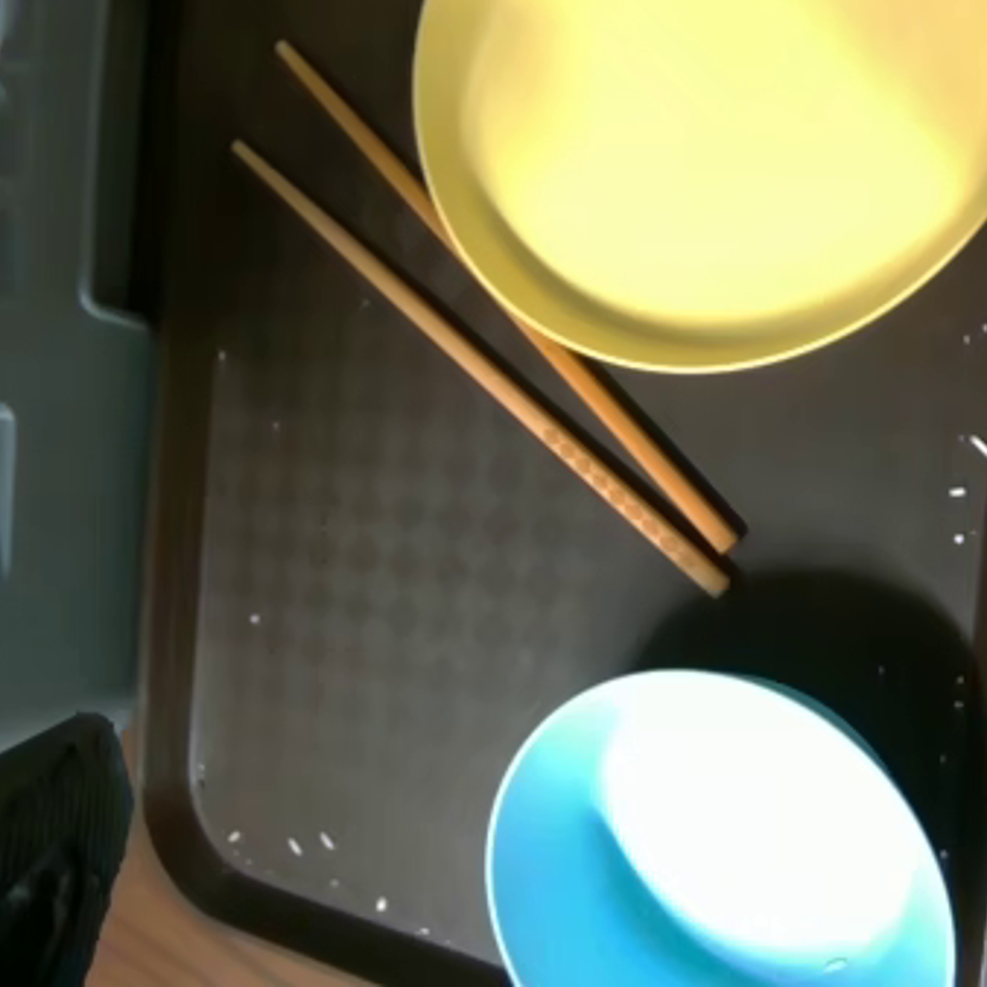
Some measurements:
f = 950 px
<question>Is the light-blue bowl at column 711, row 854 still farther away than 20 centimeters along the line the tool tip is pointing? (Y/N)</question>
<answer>N.</answer>
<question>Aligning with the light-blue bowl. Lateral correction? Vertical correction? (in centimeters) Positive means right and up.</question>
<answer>+3.7, -15.0</answer>
